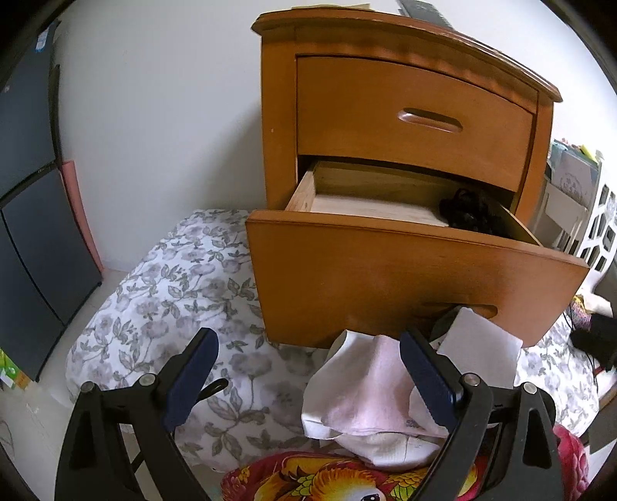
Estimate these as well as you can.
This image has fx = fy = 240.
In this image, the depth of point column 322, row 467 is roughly 12 centimetres.
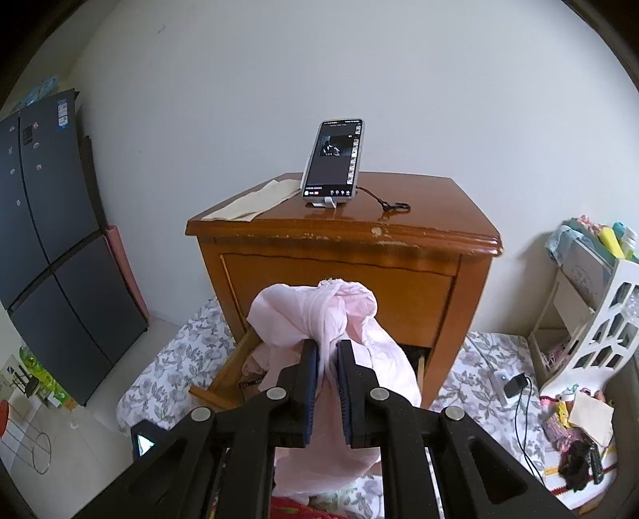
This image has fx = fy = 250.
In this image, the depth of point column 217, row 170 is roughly 75 centimetres.
